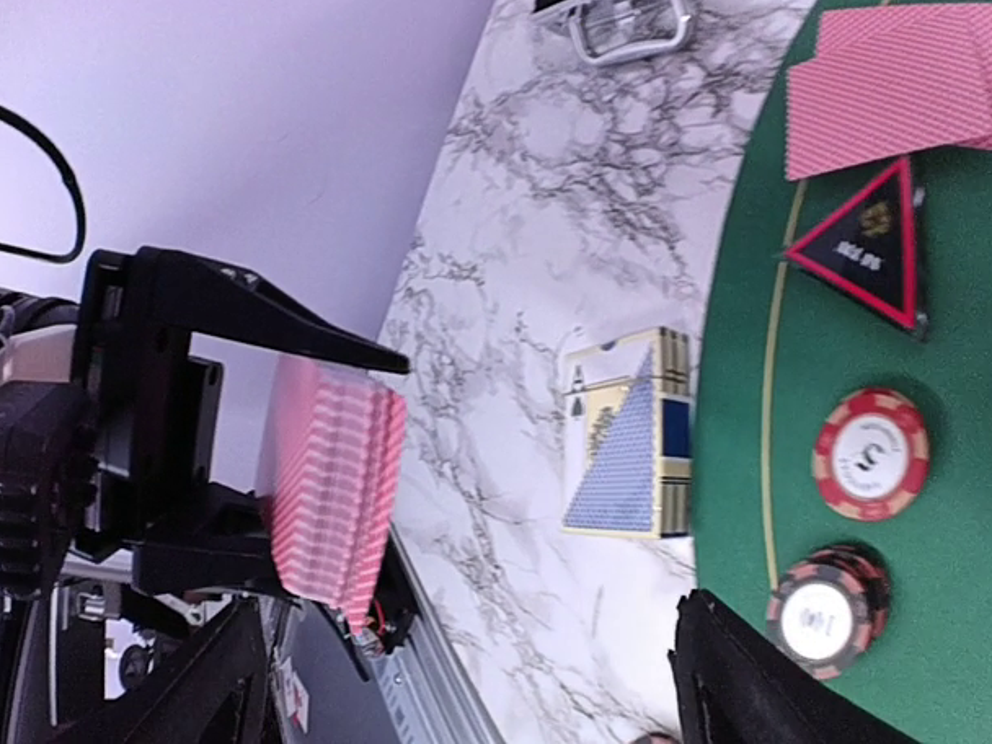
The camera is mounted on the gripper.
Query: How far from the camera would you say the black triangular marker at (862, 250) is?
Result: 0.159 m
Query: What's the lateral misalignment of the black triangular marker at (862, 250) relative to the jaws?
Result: right by 0.136 m
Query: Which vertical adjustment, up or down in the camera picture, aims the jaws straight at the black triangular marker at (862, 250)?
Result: up
